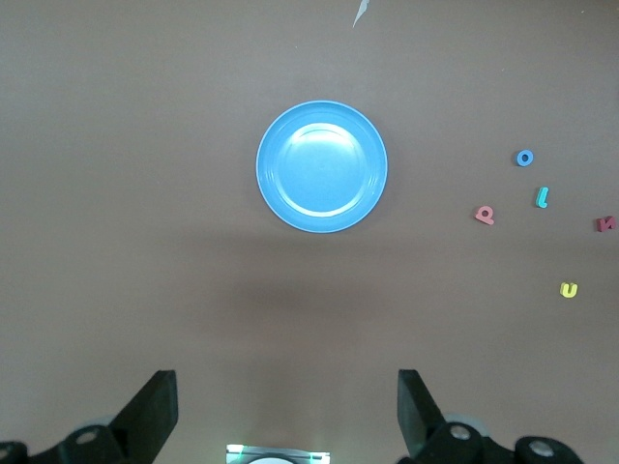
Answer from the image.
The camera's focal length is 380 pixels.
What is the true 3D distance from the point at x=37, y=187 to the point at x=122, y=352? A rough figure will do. 12 inches.
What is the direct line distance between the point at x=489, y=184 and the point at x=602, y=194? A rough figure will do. 7 inches.
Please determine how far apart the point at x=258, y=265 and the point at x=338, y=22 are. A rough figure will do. 15 inches.
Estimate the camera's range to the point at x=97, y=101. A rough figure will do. 22 inches.
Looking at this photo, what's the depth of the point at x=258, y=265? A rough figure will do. 24 inches.
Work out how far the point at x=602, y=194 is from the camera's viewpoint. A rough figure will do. 24 inches.
